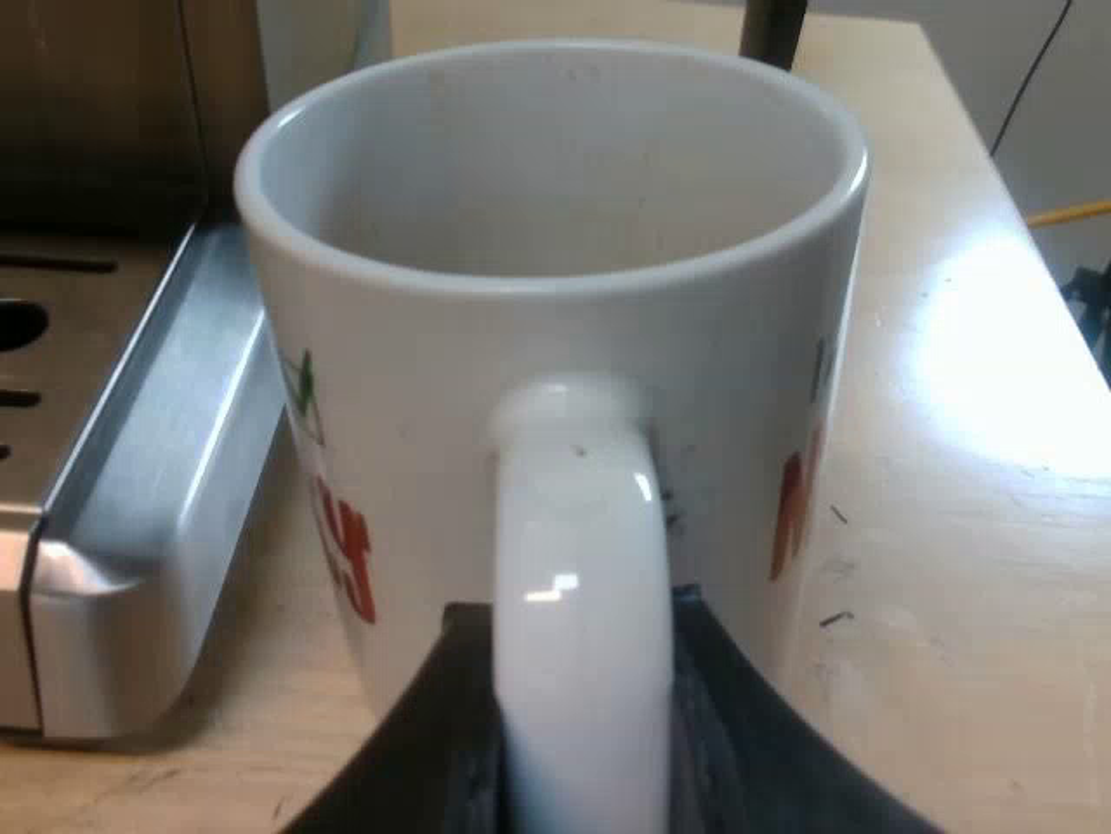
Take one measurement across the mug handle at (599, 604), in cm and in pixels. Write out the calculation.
Physical size ≈ 1.6 cm
Edge pixels: (495, 605), (668, 604)
Size in the image = √((668 - 495)² + (605 - 604)²) = 173 px
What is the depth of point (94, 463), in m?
0.221
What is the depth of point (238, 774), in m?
0.234
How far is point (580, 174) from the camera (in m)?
0.183
